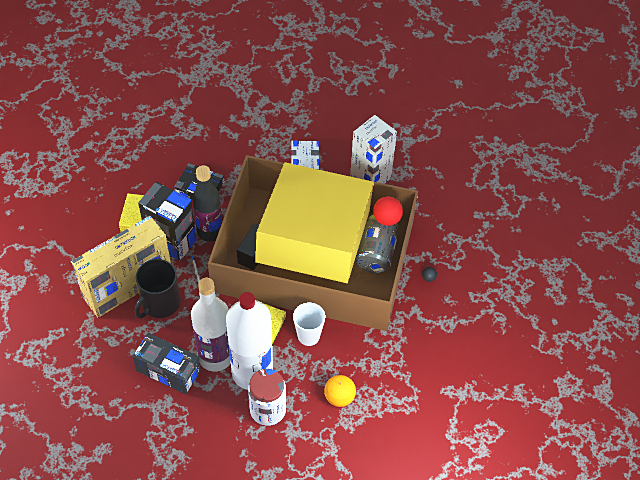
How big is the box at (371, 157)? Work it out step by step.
Physical size ~ 15.3 cm
Opposite edges: (369, 180), (377, 117)
Size in pixels = sqrt((377 - 369)**2 + (180 - 117)**2) = 64 px
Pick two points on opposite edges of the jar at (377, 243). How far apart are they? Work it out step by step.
Physical size ~ 10.9 cm
Opposite edges: (370, 272), (382, 225)
Size in pixels = sqrt((382 - 370)**2 + (272 - 225)**2) = 49 px
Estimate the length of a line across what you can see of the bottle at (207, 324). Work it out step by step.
Physical size ~ 6.3 cm
Opposite edges: (193, 325), (225, 323)
Size in pixels = sqrt((225 - 193)**2 + (325 - 323)**2) = 32 px
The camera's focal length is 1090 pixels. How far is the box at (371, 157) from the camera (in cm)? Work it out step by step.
Distance from the camera = focal length * physical size / size in pixels = 1090 * 15.3 / 64 = 260.6 cm
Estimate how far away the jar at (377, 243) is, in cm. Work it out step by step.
Distance from the camera = focal length * physical size / size in pixels = 1090 * 10.9 / 49 = 242.5 cm
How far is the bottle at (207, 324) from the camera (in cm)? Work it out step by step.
Distance from the camera = focal length * physical size / size in pixels = 1090 * 6.3 / 32 = 214.6 cm
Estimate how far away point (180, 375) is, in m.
2.226
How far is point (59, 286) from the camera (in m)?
2.415
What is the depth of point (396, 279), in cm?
230.2
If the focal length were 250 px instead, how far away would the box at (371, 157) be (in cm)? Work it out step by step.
Distance from the camera = focal length * physical size / size in pixels = 250 * 15.3 / 64 = 59.8 cm
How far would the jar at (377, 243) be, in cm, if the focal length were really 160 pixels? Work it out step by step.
Distance from the camera = focal length * physical size / size in pixels = 160 * 10.9 / 49 = 35.6 cm
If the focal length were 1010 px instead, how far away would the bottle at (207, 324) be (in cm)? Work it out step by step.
Distance from the camera = focal length * physical size / size in pixels = 1010 * 6.3 / 32 = 198.8 cm
